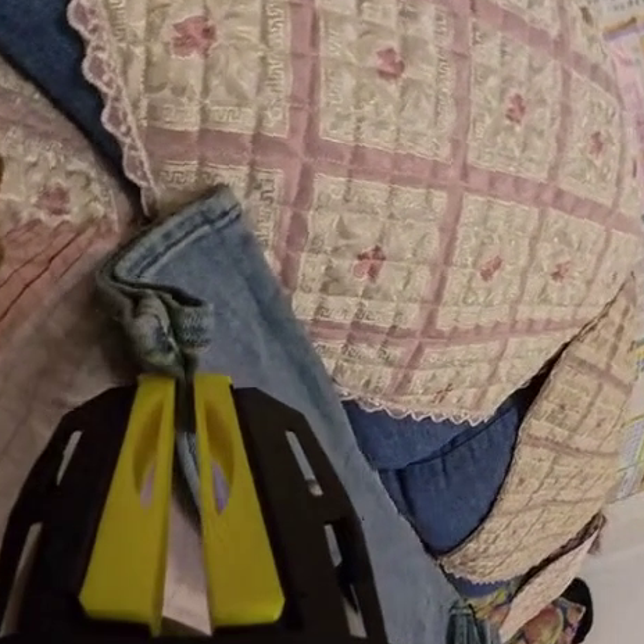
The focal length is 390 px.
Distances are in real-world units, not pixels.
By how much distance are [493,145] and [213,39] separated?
0.905 feet

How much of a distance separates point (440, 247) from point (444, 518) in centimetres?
61.6

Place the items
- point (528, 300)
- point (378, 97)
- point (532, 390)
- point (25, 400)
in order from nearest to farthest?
1. point (25, 400)
2. point (378, 97)
3. point (528, 300)
4. point (532, 390)

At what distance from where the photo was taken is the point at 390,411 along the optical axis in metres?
0.494

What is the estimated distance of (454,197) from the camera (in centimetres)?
37.5

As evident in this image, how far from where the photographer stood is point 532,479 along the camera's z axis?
761 mm

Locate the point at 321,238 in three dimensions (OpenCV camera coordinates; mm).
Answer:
(1, -74, 350)

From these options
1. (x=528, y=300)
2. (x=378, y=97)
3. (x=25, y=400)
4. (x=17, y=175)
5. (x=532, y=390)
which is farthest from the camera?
(x=532, y=390)

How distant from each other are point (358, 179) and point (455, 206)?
11.0cm

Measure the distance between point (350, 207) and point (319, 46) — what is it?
0.135 meters

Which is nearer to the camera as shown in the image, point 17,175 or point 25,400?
point 25,400

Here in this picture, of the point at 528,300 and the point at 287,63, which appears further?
the point at 528,300

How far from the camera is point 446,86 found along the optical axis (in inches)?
12.84

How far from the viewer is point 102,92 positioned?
0.234 metres

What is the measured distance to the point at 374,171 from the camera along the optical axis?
33.2 centimetres

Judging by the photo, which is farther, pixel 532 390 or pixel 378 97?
pixel 532 390

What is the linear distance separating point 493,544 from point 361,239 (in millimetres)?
860

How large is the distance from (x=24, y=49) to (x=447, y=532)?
1027 mm

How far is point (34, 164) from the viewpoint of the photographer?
23.7cm

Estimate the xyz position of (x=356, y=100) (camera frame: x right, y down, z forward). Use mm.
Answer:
(38, -177, 300)

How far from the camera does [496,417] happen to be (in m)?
0.702

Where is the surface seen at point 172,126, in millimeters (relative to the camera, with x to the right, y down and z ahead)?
(-102, -152, 266)

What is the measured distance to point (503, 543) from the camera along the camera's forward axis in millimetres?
860
